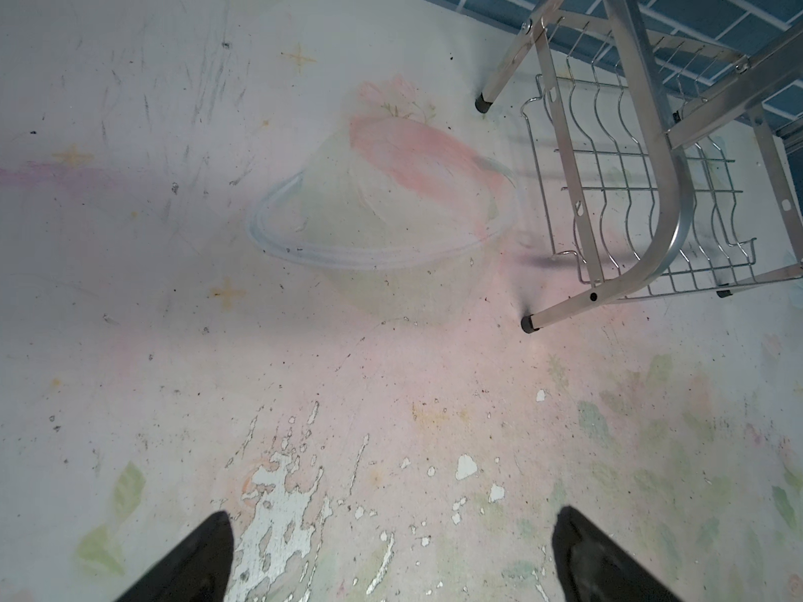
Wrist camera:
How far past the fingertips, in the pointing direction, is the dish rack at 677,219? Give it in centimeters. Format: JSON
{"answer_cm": 13}
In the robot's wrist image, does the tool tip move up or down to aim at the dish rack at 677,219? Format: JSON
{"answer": "up"}
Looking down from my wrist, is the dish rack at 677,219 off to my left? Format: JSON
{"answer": false}
